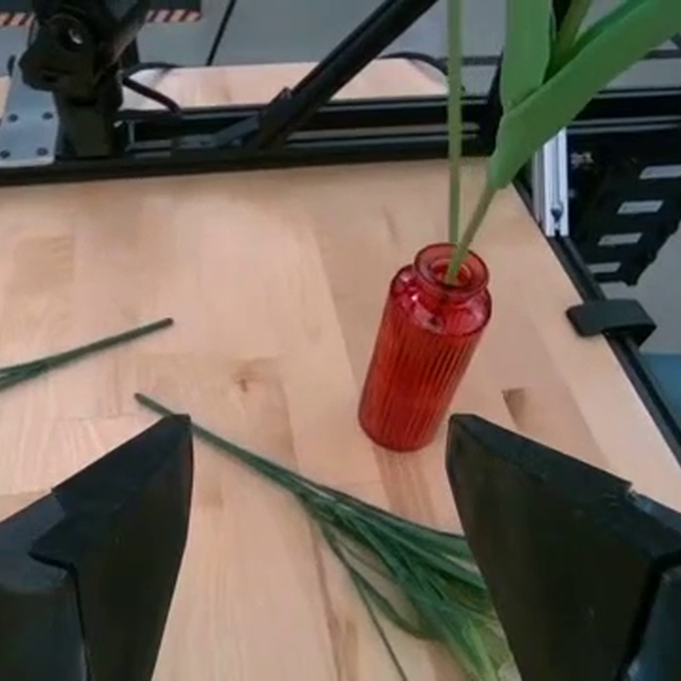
Tell me the along-axis distance from the gripper's tips to the stem located at [490, 190]. A rough figure will do.
Answer:
13 centimetres
Is the vase further left than the gripper is? Reply YES or NO.
Answer:
NO
how much left or right till im lined up with the stem located at [490, 190]
A rough figure will do.
Answer:
7 centimetres to the right
How far is the stem located at [490, 190] from the tool's pointing line, up or down, in the wrist camera image? A rough figure will do.
Answer:
3 centimetres up
